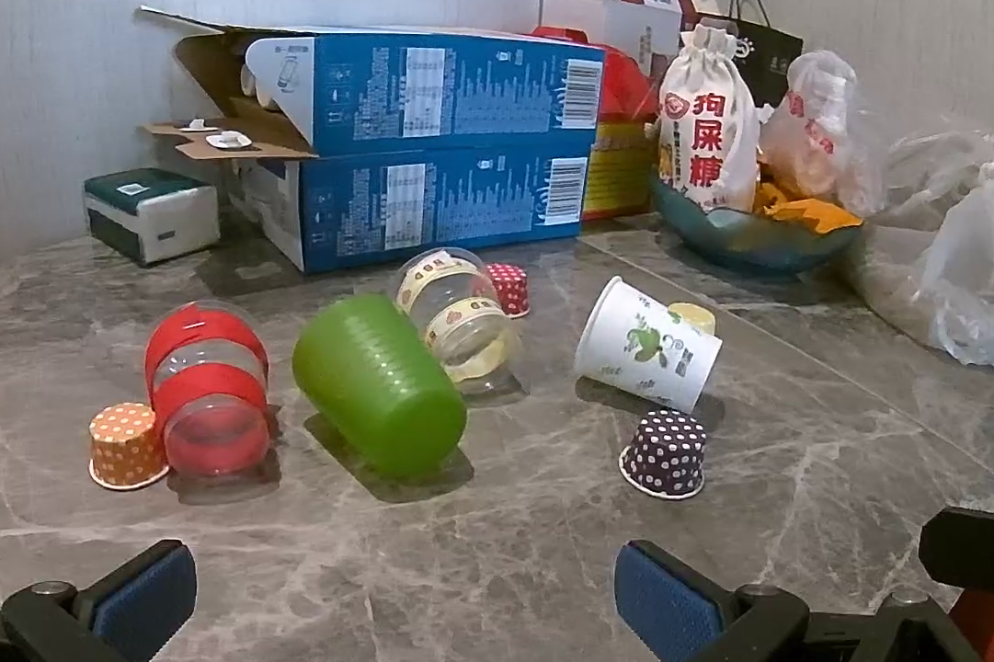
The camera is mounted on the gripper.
**Can you tell me which is farther away, the tissue box @ [151, 213] or the white printed paper cup @ [635, 347]?**
The tissue box

**Guess the length of the green cup @ [359, 359]. Measure in centimetres.**
About 10cm

**How much is the width of the green cup @ [359, 359]? Measure in centimetres.**
About 6cm

**How much is the width of the white printed paper cup @ [635, 347]? Measure in centimetres.**
About 5cm

